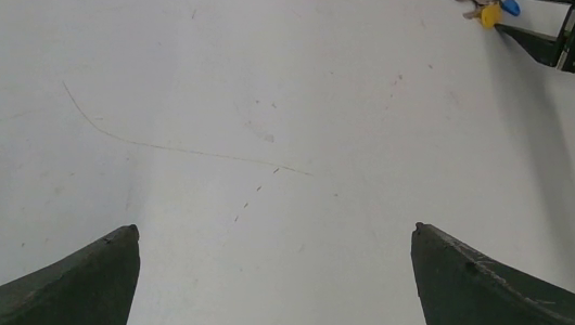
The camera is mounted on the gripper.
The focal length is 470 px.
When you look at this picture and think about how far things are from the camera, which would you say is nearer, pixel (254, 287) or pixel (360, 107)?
pixel (254, 287)

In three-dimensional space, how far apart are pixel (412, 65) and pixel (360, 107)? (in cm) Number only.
9.0

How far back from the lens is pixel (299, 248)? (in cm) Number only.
29.7

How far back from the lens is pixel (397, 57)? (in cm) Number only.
42.3

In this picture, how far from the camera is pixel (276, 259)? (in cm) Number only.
28.5

